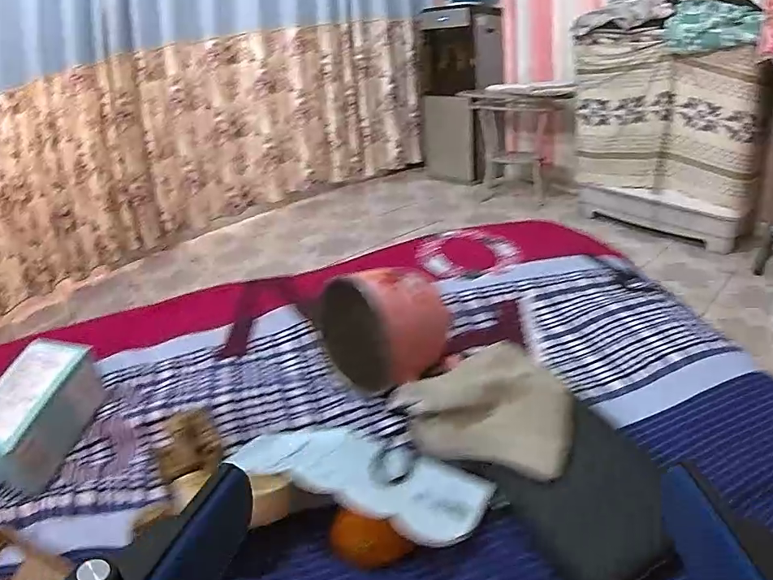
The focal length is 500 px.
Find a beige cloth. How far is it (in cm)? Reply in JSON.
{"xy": [503, 417], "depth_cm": 25.5}
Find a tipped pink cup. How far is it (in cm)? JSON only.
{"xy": [385, 331], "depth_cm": 28.9}
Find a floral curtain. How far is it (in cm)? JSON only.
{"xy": [129, 136], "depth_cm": 175.7}
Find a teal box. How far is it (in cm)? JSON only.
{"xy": [36, 413], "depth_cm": 23.2}
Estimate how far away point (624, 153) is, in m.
1.873
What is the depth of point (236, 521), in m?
0.096
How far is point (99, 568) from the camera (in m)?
0.061
